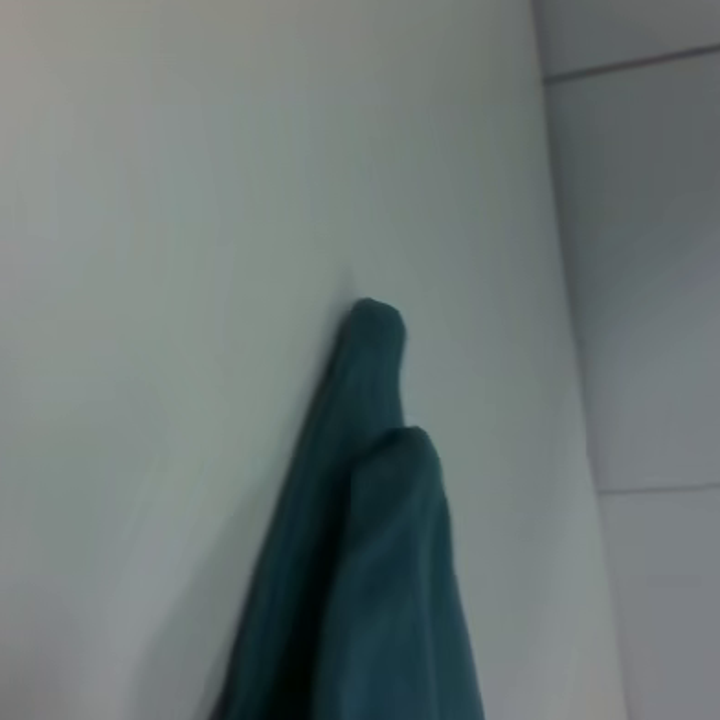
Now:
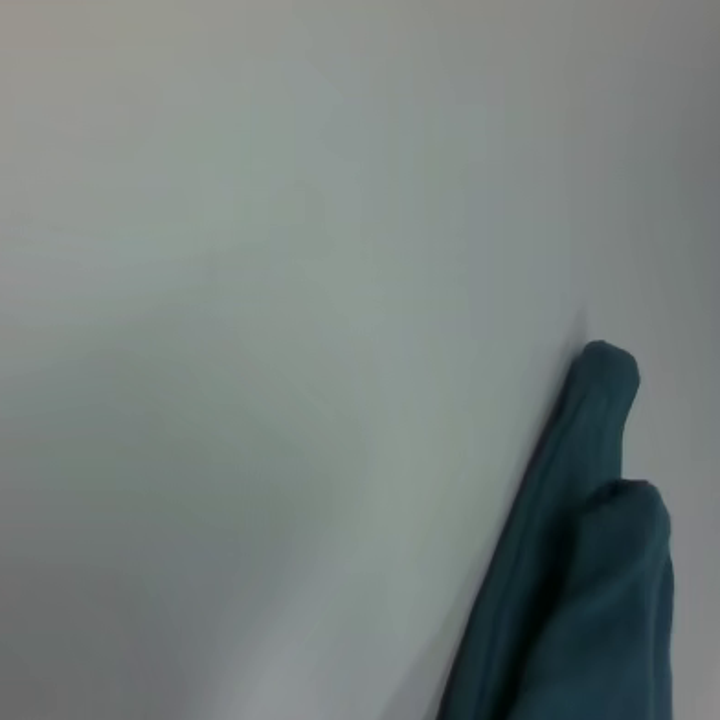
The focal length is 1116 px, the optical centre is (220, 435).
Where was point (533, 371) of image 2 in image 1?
[301, 333]
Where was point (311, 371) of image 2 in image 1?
[38, 367]
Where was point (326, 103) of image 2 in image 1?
[23, 105]
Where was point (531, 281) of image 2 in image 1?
[289, 247]
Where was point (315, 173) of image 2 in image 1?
[18, 175]
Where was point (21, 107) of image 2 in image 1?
out of view
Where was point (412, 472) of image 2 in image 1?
[170, 447]
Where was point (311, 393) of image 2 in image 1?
[41, 388]
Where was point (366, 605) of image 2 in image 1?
[130, 579]
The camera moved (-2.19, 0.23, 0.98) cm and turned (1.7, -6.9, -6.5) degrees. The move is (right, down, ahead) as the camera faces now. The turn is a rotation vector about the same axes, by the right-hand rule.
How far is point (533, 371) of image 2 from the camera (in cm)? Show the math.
Match in image 1: (301, 333)
Lens distortion: small
With the camera's turn undone = (301, 333) rotated by (-1.7, 6.9, 6.5) degrees = (447, 383)
Shift in x = 447 - 533 = -86 px
Pixels from centre = 447 - 220 = 227 px
Depth = (focal length * move right - pixels from centre * move ahead) / shift = (1116 * (-2.19) - 227 * 0.98) / (-86) = (-2444.04 - 222.46) / (-86) = -2666.5 / (-86) = 31.0 cm
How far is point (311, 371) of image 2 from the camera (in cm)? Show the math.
Match in image 1: (38, 367)
Lens distortion: small
With the camera's turn undone = (38, 367) rotated by (-1.7, 6.9, 6.5) degrees = (181, 388)
Shift in x = 181 - 311 = -130 px
Pixels from centre = 181 - 220 = -39 px
Depth = (focal length * move right - pixels from centre * move ahead) / shift = (1116 * (-2.19) - (-39) * 0.98) / (-130) = (-2444.04 - (-38.22)) / (-130) = -2405.82 / (-130) = 18.5 cm
